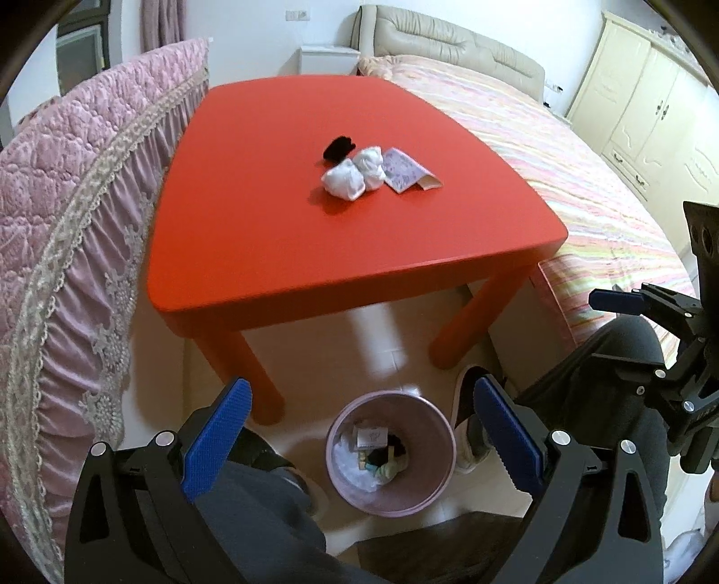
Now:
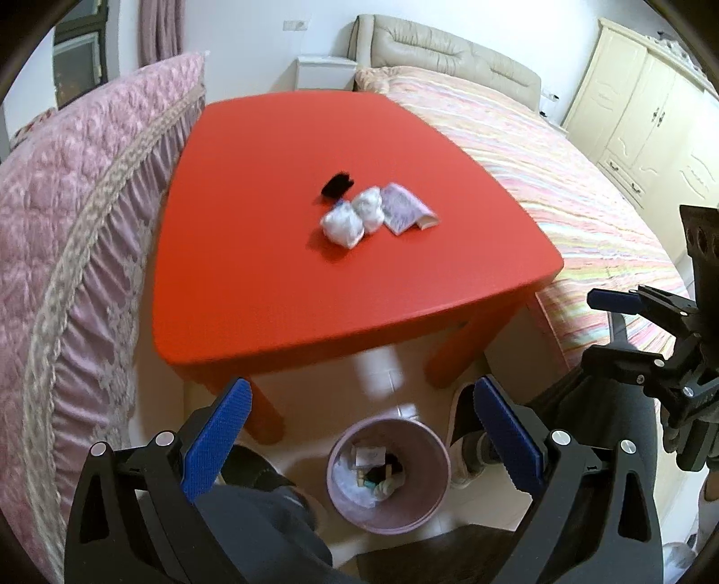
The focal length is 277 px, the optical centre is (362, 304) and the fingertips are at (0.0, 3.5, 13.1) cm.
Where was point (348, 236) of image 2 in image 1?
[349, 188]
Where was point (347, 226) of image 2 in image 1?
[348, 178]
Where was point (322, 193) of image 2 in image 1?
[324, 157]
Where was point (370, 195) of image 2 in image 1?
[370, 152]
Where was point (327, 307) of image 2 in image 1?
[327, 254]
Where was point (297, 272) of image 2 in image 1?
[297, 223]
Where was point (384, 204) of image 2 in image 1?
[385, 166]
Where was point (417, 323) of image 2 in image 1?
[420, 273]
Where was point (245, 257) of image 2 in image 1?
[245, 212]
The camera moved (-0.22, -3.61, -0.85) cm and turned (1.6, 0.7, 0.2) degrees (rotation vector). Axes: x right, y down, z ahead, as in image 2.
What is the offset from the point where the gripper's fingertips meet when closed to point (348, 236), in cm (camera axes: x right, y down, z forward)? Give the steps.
In image 1: (349, 188)
Lens distortion: too large to triangulate
Depth ≈ 25.1 cm
Right of the camera = (x - centre x) · depth / focal length = (348 - 362) · 25.1 / 277 = -1.3 cm
Down from the camera = (y - centre y) · depth / focal length = (236 - 304) · 25.1 / 277 = -6.2 cm
From the fingertips = (right, down, depth) - fingertips = (-1.3, -6.2, 25.1) - (0.0, 3.5, 13.1) = (-1.3, -9.7, 12.0) cm
Would the fingertips close on that exact spot? no
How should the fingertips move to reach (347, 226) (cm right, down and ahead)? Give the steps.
In image 1: (348, 178)
Lens distortion: too large to triangulate
Depth ≈ 24.9 cm
Right of the camera ≈ -1.4 cm
Down from the camera ≈ -7.2 cm
From the fingertips = (right, down, depth) - fingertips = (-1.4, -7.2, 24.9) - (0.0, 3.5, 13.1) = (-1.4, -10.7, 11.8) cm
Would the fingertips close on that exact spot? no
